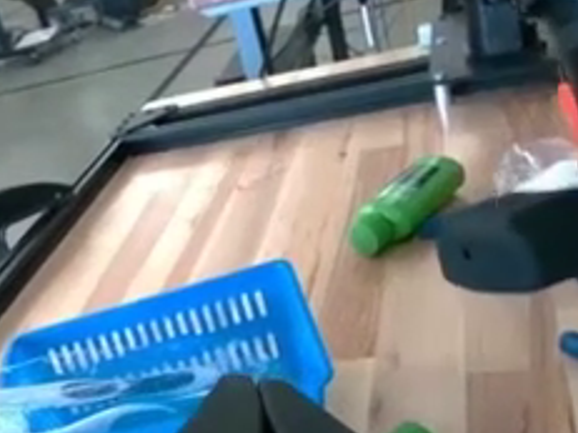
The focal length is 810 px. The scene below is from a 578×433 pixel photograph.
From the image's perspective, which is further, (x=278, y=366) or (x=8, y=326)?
(x=8, y=326)

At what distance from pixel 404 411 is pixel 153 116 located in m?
0.56

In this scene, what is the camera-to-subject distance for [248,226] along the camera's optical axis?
614 mm

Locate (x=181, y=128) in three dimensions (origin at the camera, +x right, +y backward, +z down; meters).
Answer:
(-0.111, -0.823, -0.087)

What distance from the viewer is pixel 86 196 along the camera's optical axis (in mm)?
743

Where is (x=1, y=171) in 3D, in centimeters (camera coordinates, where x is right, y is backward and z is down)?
(-138.6, -379.0, -21.9)

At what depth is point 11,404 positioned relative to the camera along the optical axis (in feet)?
1.09

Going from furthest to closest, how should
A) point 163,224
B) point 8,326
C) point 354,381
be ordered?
point 163,224 → point 8,326 → point 354,381

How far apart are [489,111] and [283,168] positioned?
173 mm

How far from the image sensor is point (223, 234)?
24.20 inches

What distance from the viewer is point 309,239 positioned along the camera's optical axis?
0.57 m

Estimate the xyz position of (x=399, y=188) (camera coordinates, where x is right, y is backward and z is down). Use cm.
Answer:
(6.9, -54.1, -1.7)

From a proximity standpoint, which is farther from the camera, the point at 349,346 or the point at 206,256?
the point at 206,256

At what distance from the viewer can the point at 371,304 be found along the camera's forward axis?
478 millimetres

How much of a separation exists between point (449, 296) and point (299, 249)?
13.0 cm

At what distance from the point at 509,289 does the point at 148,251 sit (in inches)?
14.82

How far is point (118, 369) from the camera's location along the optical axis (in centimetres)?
41.8

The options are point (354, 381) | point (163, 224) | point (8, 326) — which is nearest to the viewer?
point (354, 381)

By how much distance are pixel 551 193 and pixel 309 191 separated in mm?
347

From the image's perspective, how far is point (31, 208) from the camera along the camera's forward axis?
690 mm

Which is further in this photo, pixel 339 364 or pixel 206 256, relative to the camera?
pixel 206 256

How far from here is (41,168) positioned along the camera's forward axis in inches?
145.18

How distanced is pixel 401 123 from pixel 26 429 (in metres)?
0.48
